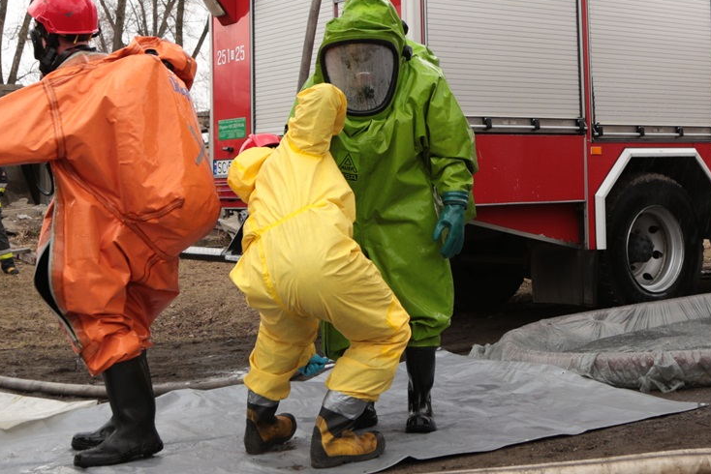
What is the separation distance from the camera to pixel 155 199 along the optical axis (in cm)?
403

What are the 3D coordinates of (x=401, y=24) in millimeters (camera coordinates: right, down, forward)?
(181, -843, 4617)

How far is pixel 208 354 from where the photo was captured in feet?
24.6

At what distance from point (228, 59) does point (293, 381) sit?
3.76 metres

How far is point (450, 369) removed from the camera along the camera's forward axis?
563 centimetres

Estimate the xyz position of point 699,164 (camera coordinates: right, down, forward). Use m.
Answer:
(2.48, -0.51, 8.30)

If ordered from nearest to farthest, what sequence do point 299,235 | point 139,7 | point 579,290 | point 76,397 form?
point 299,235
point 76,397
point 579,290
point 139,7

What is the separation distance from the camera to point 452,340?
24.6 feet

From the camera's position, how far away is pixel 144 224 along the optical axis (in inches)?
161

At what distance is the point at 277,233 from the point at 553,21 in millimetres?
4143

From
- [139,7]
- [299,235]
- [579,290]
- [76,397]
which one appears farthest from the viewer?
[139,7]

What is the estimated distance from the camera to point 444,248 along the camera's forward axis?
4.50 metres

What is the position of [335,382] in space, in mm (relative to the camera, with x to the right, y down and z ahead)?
(-60, 485, 4082)

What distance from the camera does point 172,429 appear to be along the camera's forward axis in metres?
4.77

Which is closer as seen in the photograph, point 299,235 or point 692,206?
point 299,235

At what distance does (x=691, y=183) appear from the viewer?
27.7 ft

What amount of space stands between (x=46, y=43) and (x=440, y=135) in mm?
1477

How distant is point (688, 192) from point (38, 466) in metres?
5.56

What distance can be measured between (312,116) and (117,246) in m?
0.78

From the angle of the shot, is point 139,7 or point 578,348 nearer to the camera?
point 578,348

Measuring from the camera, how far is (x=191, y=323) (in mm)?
9342

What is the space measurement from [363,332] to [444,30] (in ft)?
11.4

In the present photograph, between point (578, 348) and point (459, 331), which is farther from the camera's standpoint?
point (459, 331)
